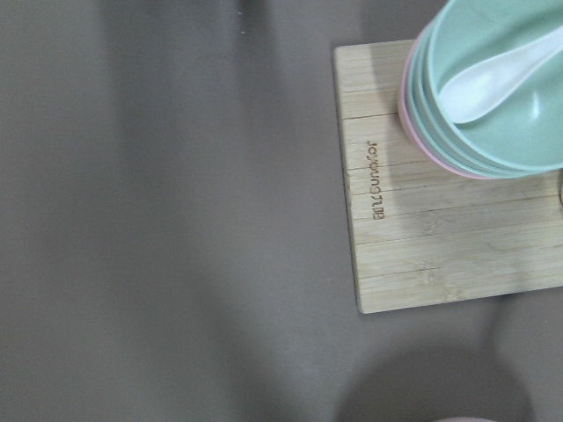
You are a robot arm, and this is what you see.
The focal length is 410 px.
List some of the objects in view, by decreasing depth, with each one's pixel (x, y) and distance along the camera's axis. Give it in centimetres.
wooden cutting board: [422, 233]; 36.5 cm
pink bowl: [406, 124]; 30.5 cm
light green bowl: [524, 133]; 30.0 cm
white spoon: [478, 90]; 29.4 cm

